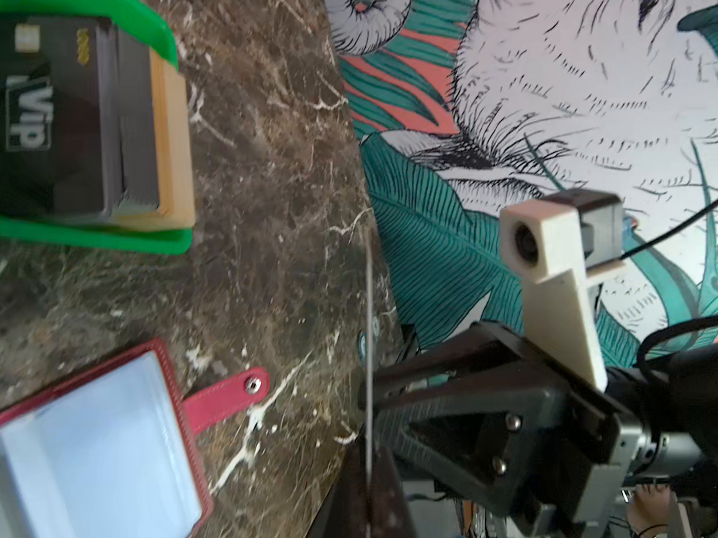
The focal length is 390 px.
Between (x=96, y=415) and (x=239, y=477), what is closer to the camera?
(x=96, y=415)

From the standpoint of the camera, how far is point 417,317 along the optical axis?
2.524 ft

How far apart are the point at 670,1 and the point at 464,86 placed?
30.6cm

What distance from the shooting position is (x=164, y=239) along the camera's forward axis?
0.203 metres

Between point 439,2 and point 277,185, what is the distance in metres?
0.490

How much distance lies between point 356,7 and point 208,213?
0.587 meters

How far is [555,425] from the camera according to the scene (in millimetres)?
178

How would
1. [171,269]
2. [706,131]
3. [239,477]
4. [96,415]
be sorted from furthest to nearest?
[706,131] → [239,477] → [171,269] → [96,415]

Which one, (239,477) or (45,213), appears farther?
(239,477)

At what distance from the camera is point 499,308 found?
2.350 ft

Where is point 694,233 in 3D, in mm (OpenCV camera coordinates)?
(524, -53, 589)

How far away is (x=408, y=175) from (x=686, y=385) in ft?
1.879

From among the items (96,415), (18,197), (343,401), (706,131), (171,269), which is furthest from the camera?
(706,131)

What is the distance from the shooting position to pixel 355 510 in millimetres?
74

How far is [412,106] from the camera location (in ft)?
2.269

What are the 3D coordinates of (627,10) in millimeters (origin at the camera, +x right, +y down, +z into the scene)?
(410, -370, 559)

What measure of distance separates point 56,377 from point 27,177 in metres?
0.084

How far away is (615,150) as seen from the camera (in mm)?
601

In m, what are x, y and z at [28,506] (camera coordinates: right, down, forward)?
(-0.128, 0.086, 0.157)

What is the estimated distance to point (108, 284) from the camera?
209 millimetres

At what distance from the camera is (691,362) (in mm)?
202

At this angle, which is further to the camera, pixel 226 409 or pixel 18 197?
pixel 226 409

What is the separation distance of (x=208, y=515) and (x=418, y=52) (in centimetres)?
68.9
